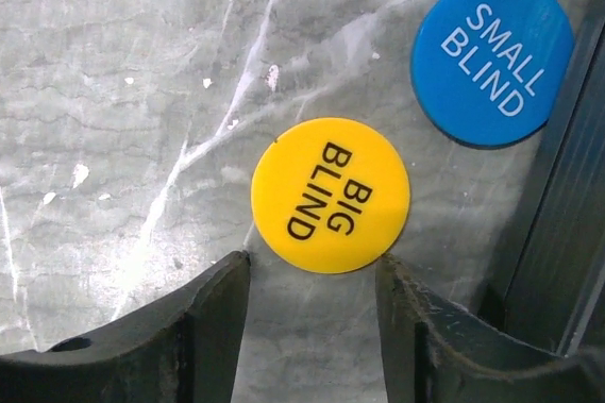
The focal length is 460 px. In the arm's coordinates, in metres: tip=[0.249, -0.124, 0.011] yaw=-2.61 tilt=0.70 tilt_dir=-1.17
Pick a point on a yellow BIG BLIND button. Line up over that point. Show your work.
Yellow BIG BLIND button: pixel (329, 180)
Where the gripper would land: (310, 258)
Gap right in the image ≈ 0.006 m
Gap up in the image ≈ 0.026 m
Image right, in the arm's axes = (cos(yaw), sin(yaw)) = (cos(-2.61), sin(-2.61)) = (-0.862, -0.507)
Image up, in the arm's axes = (-sin(yaw), cos(yaw)) = (0.507, -0.862)
Move = gap right × image right + gap up × image up = 0.006 × (-0.862, -0.507) + 0.026 × (0.507, -0.862) = (0.008, -0.025) m
Target = tip + move = (0.249, -0.124) + (0.008, -0.025) = (0.257, -0.149) m
Length of the move = √(0.008² + (-0.025)²) = 0.026 m
Lined up already (within 0.02 m)? 0.026 ≥ 0.02, so no
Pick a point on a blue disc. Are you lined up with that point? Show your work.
Blue disc: pixel (494, 43)
Where the gripper would land: (310, 258)
Gap right in the image ≈ 0.055 m
Gap up in the image ≈ 0.068 m
Image right, in the arm's axes = (cos(yaw), sin(yaw)) = (cos(-2.61), sin(-2.61)) = (-0.862, -0.507)
Image up, in the arm's axes = (-sin(yaw), cos(yaw)) = (0.507, -0.862)
Move = gap right × image right + gap up × image up = 0.055 × (-0.862, -0.507) + 0.068 × (0.507, -0.862) = (-0.013, -0.087) m
Target = tip + move = (0.249, -0.124) + (-0.013, -0.087) = (0.236, -0.211) m
Length of the move = √((-0.013)² + (-0.087)²) = 0.088 m
Lined up (within 0.02 m)? 0.088 ≥ 0.02, so no
